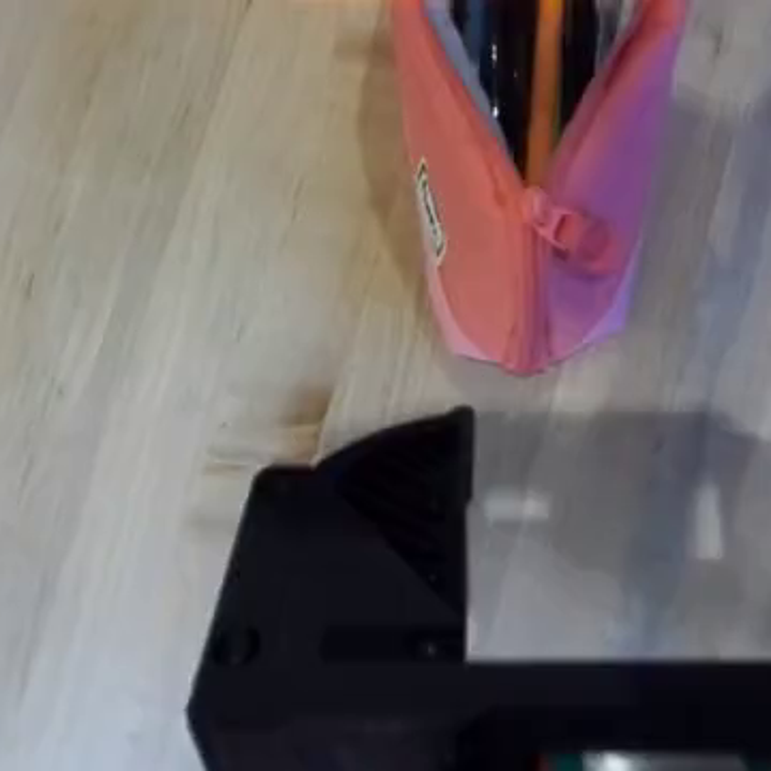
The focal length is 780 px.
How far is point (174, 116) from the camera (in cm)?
35.8
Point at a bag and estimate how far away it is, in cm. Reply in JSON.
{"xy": [530, 245], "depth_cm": 25.2}
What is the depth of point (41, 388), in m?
0.343
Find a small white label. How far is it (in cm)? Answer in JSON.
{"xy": [433, 234], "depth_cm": 30.1}
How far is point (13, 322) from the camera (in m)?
0.348
